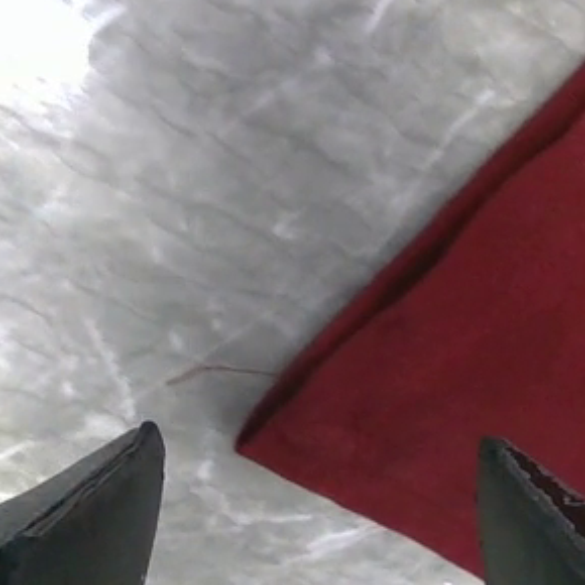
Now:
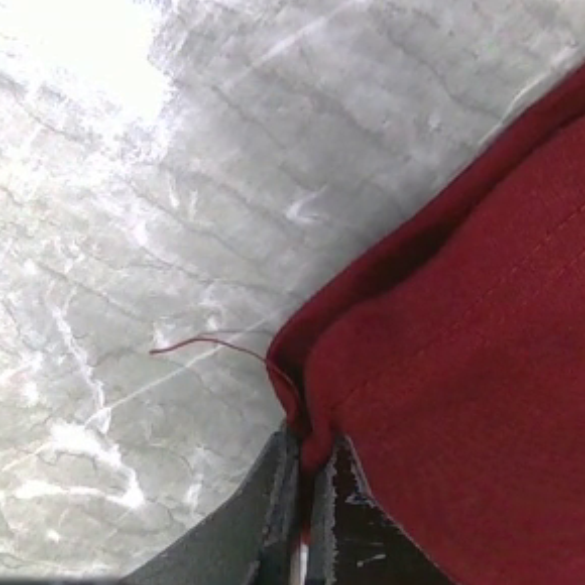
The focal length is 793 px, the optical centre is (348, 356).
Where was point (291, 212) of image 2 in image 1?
[277, 230]
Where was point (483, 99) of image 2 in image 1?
[425, 133]
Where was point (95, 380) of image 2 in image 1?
[121, 376]
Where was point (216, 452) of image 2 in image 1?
[224, 432]
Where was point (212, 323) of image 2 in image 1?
[217, 324]
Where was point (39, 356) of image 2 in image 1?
[74, 358]
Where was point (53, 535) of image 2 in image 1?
hidden
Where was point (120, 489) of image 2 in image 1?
hidden
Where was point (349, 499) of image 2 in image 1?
on the gripper
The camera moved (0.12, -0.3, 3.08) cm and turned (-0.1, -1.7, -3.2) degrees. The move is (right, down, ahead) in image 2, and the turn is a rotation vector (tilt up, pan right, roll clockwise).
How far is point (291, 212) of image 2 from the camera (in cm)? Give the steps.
In image 1: (277, 230)
Lens distortion: small
With the camera's turn undone = (277, 230) rotated by (0.1, 1.7, 3.2) degrees = (308, 226)
Shift in x = 308 - 291 = 17 px
Pixels from centre = 308 - 348 = -40 px
Depth = (focal length · move right - pixels from centre · move ahead) / shift = (793 · 0.12 - (-40) · 3.08) / 17 = (95.16 - (-123.2)) / 17 = 218.36 / 17 = 12.8 cm
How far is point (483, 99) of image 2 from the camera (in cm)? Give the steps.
In image 1: (425, 133)
Lens distortion: small
With the camera's turn undone = (425, 133) rotated by (0.1, 1.7, 3.2) degrees = (461, 136)
Shift in y = 136 - 99 = 37 px
Pixels from centre = 136 - 356 = -220 px
Depth = (focal length · move down - pixels from centre · move ahead) / shift = (793 · (-0.3) - (-220) · 3.08) / 37 = (-237.9 - (-677.6)) / 37 = 439.7 / 37 = 11.9 cm
